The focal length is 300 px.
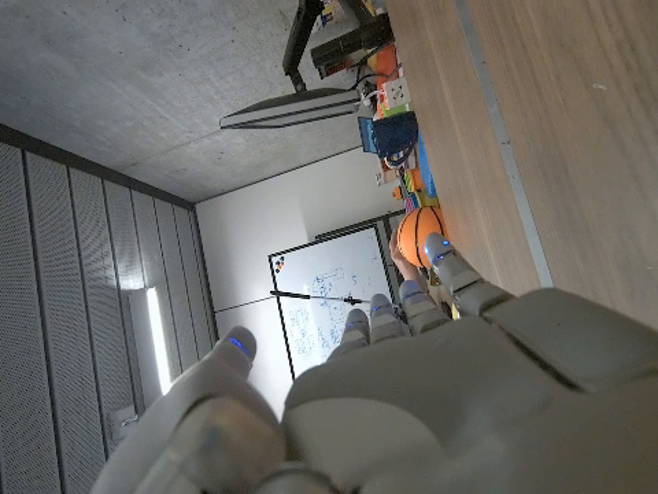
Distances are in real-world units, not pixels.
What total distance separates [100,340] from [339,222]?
1625 millimetres

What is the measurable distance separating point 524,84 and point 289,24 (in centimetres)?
124.5

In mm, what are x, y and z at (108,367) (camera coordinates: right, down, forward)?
(-1134, 569, 1502)

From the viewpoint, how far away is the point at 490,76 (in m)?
0.26

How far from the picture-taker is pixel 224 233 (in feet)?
8.36

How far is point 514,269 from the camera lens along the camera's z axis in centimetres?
28.8

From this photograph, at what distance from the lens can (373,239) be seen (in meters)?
2.05

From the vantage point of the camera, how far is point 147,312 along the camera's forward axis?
5.588 ft

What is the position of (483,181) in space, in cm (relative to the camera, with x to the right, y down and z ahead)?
(15.7, -6.0, 31.8)

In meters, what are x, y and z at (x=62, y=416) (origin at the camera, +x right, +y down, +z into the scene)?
(-1.146, 0.670, 1.238)

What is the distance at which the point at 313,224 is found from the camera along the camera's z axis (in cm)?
238.9

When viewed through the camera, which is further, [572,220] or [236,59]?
[236,59]

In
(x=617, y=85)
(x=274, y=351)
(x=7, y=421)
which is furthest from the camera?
(x=274, y=351)

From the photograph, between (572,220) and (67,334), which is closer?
(572,220)

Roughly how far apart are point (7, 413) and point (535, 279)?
1666mm

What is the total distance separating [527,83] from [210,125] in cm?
172.9

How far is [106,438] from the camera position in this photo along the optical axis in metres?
1.39

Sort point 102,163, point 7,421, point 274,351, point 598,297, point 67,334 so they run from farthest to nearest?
point 274,351 > point 102,163 > point 67,334 > point 7,421 > point 598,297

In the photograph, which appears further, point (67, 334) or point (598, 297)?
point (67, 334)

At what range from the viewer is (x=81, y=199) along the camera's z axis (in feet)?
5.23

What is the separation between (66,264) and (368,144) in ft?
5.45

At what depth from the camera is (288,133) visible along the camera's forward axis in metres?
1.95

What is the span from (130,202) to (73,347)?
901 millimetres
